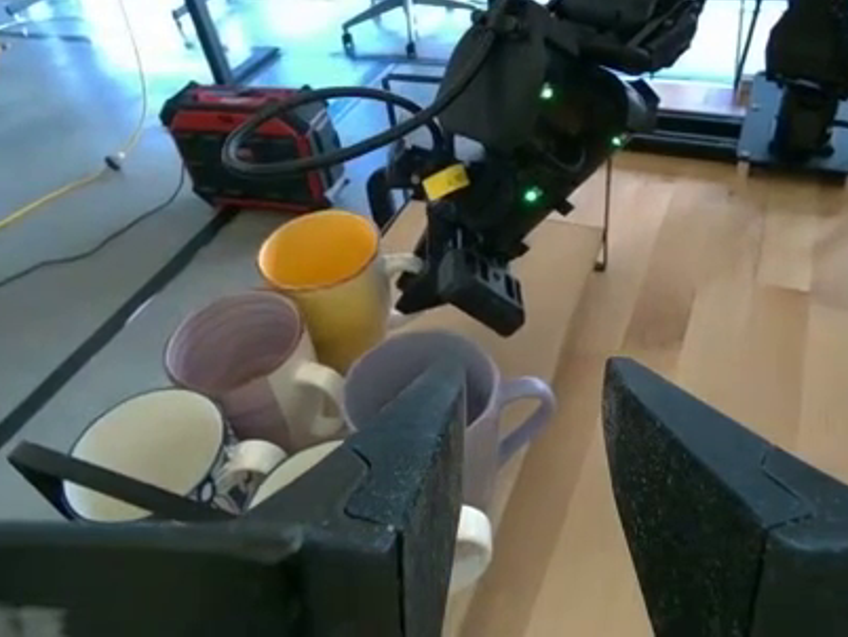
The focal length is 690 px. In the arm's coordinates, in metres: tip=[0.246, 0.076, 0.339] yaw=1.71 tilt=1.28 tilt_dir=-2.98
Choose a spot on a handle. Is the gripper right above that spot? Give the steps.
Handle: pixel (526, 387)
Spot straight below the gripper: below the image
Error right in the image ≈ 0.005 m
Error up in the image ≈ 0.194 m
Image right, in the arm's axes = (cos(yaw), sin(yaw)) = (cos(1.71), sin(1.71)) = (-0.139, 0.990)
Image up, in the arm's axes = (-sin(yaw), cos(yaw)) = (-0.990, -0.139)
Move = error right · image right + error up · image up = 0.005 · (-0.139, 0.990) + 0.194 · (-0.990, -0.139) = (-0.193, -0.022) m
New position = tip + move = (0.246, 0.076) + (-0.193, -0.022) = (0.053, 0.054) m
Distance to move = √((-0.193)² + (-0.022)²) = 0.194 m
Lined up (within 0.02 m)? 0.194 ≥ 0.02, so no
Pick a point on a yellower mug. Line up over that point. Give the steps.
Yellower mug: pixel (323, 264)
Spot straight below the gripper: below the image
Error right in the image ≈ -0.132 m
Error up in the image ≈ 0.317 m
Image right, in the arm's axes = (cos(yaw), sin(yaw)) = (cos(1.71), sin(1.71)) = (-0.139, 0.990)
Image up, in the arm's axes = (-sin(yaw), cos(yaw)) = (-0.990, -0.139)
Move = error right · image right + error up · image up = -0.132 · (-0.139, 0.990) + 0.317 · (-0.990, -0.139) = (-0.295, -0.175) m
New position = tip + move = (0.246, 0.076) + (-0.295, -0.175) = (-0.049, -0.099) m
Distance to move = √((-0.295)² + (-0.175)²) = 0.343 m
Lined up to begin with (within 0.02 m)? 0.343 ≥ 0.02, so no
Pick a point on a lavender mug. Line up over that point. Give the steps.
Lavender mug: pixel (389, 365)
Spot straight below the gripper: below the image
Error right in the image ≈ -0.075 m
Error up in the image ≈ 0.213 m
Image right, in the arm's axes = (cos(yaw), sin(yaw)) = (cos(1.71), sin(1.71)) = (-0.139, 0.990)
Image up, in the arm's axes = (-sin(yaw), cos(yaw)) = (-0.990, -0.139)
Move = error right · image right + error up · image up = -0.075 · (-0.139, 0.990) + 0.213 · (-0.990, -0.139) = (-0.200, -0.104) m
New position = tip + move = (0.246, 0.076) + (-0.200, -0.104) = (0.046, -0.028) m
Distance to move = √((-0.200)² + (-0.104)²) = 0.225 m
Lined up to begin with (within 0.02 m)? 0.225 ≥ 0.02, so no
